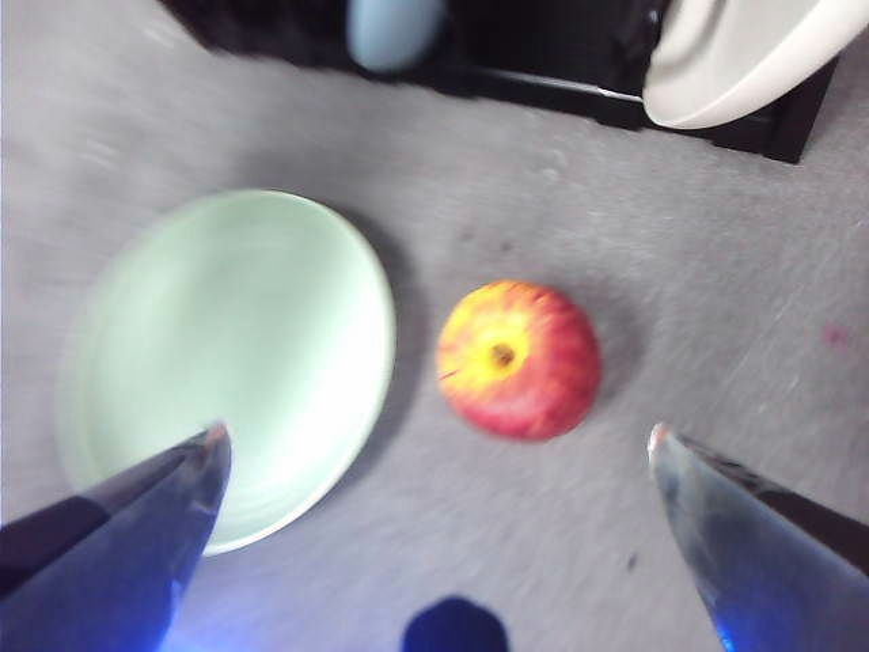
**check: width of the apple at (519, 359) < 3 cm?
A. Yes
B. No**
B. No

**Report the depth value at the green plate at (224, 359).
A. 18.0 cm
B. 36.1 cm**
B. 36.1 cm

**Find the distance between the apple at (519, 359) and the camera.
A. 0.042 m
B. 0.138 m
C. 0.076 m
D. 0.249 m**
D. 0.249 m

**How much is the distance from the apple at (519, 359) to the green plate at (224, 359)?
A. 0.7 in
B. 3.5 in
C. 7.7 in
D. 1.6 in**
C. 7.7 in

